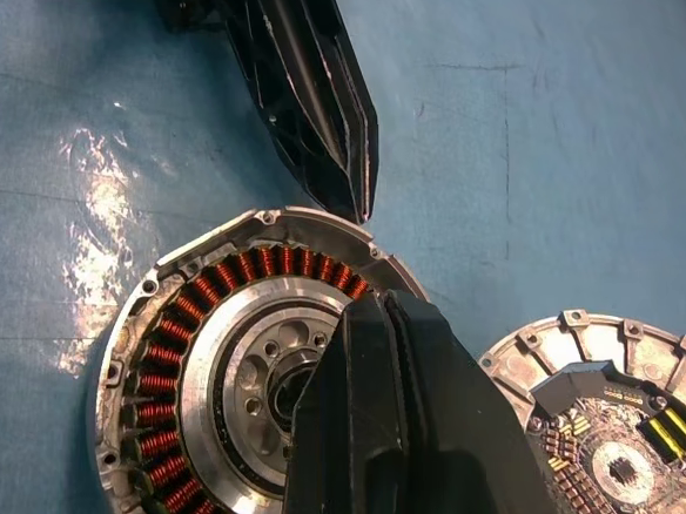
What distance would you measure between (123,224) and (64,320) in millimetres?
31

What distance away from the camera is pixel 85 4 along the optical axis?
0.140 meters

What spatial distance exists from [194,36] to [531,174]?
0.577 ft

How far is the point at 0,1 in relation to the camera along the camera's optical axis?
0.421 ft

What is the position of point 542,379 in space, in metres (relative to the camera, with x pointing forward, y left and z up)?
(0.135, -0.058, -0.036)

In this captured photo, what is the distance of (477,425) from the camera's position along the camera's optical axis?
0.063 meters

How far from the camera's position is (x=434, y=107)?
0.217m

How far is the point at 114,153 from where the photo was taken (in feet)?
0.441

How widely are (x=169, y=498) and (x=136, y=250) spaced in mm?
67

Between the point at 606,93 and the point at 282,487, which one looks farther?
the point at 606,93

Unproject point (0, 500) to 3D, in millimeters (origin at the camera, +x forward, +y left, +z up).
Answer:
(101, 77, -55)

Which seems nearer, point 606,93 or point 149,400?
point 149,400

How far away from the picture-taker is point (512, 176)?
0.234m

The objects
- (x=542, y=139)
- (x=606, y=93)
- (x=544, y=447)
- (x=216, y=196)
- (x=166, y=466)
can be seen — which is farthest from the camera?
(x=606, y=93)

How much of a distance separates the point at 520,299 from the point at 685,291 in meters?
0.163

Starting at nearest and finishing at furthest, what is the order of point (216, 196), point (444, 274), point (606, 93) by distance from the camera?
point (216, 196), point (444, 274), point (606, 93)

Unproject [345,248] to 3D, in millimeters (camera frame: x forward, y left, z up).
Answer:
(137, -1, 3)

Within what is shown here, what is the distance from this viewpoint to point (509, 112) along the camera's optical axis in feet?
0.813

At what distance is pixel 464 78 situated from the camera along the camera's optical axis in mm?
235

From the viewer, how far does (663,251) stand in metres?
0.298

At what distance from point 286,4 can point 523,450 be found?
12.6 centimetres

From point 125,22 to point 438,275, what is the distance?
145 mm

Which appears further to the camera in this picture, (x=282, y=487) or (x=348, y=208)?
(x=348, y=208)
